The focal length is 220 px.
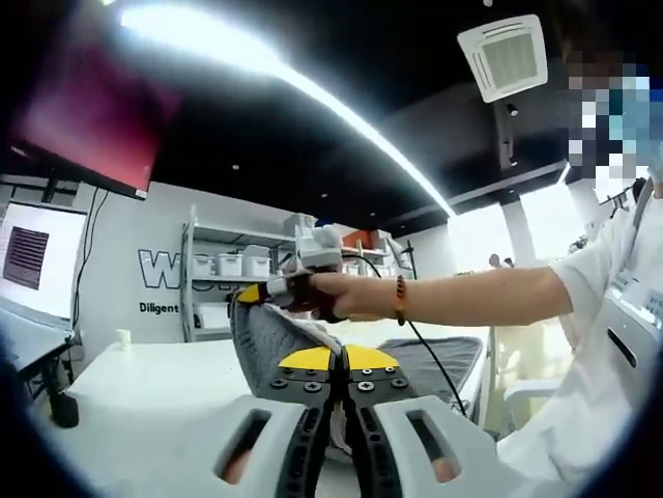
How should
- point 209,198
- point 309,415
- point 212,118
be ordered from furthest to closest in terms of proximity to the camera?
point 209,198 → point 212,118 → point 309,415

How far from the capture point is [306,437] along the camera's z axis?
0.150 ft

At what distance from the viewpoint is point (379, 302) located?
0.953 feet

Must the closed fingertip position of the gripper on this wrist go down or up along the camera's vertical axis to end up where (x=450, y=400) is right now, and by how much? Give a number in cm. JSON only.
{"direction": "down", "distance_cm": 17.4}

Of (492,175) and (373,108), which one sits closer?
(373,108)

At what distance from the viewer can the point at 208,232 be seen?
7.319 ft

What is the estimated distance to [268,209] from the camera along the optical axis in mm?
3552

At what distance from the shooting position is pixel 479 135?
251.4 centimetres

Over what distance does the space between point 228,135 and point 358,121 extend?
4.925ft

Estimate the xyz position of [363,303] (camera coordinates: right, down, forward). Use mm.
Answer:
(38, 75, 299)

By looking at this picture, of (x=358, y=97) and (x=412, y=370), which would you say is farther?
(x=358, y=97)

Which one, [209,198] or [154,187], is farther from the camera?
[209,198]

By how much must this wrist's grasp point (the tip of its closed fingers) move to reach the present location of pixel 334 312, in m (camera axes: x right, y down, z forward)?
(0.000, 0.046, 0.204)

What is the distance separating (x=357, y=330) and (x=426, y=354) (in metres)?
0.67

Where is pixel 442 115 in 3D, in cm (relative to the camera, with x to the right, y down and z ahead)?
(141.4, -176.4, 224.1)

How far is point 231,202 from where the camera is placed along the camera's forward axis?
301.8 centimetres

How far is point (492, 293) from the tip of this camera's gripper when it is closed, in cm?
23.4

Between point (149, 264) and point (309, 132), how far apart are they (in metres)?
2.52

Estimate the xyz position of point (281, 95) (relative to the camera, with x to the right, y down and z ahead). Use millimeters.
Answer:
(-561, -1584, 1809)

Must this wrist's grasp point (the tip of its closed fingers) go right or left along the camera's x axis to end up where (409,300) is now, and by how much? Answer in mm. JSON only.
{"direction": "right", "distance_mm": 101}

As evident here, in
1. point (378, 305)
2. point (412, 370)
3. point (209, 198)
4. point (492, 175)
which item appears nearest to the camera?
point (378, 305)

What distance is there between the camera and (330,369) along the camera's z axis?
3.29 inches

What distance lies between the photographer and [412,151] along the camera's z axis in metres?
2.98

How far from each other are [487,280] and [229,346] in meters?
1.04

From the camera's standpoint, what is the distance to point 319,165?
2.99 m

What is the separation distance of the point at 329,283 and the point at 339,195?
3629 mm

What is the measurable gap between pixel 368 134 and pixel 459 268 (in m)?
4.20
